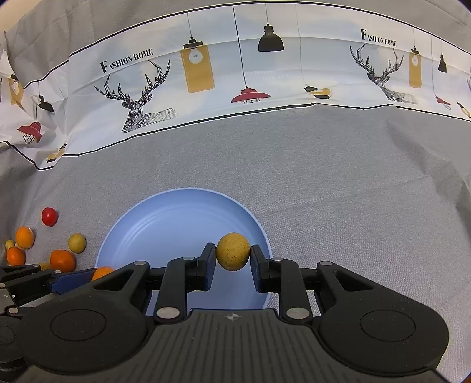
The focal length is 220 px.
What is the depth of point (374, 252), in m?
0.214
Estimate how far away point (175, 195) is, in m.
0.270
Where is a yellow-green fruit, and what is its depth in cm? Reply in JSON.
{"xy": [232, 250], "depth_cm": 13.6}
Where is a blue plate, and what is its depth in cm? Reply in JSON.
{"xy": [174, 224], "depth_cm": 26.4}
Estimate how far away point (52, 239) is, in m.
0.268
